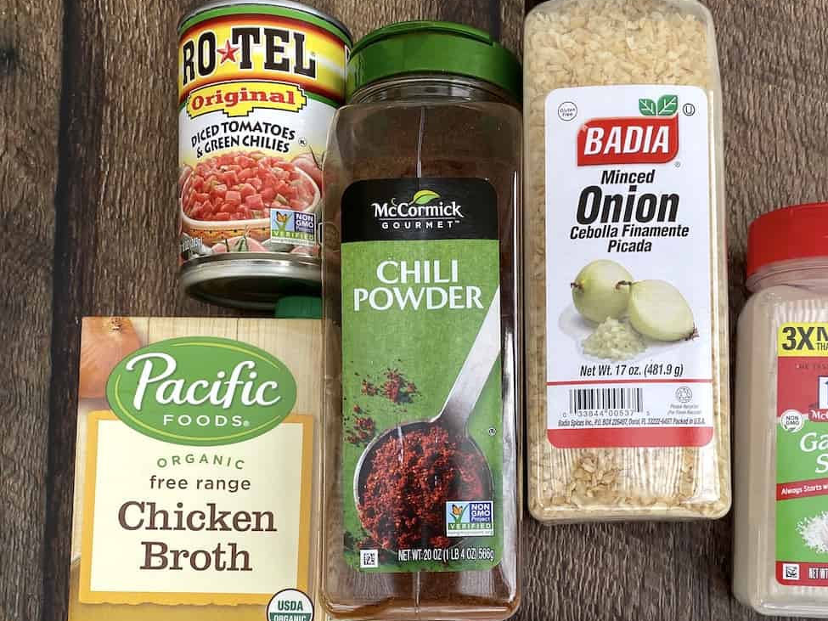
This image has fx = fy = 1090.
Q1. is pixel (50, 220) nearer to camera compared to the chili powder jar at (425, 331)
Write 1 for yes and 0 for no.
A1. 0

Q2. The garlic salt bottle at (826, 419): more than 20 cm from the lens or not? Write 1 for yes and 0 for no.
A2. 1

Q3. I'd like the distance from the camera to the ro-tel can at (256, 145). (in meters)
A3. 0.384 m

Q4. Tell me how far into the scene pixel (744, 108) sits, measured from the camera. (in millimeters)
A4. 428 mm

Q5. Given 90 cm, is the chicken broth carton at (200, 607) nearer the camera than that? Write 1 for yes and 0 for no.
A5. 1

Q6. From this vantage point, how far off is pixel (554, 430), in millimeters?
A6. 373 mm

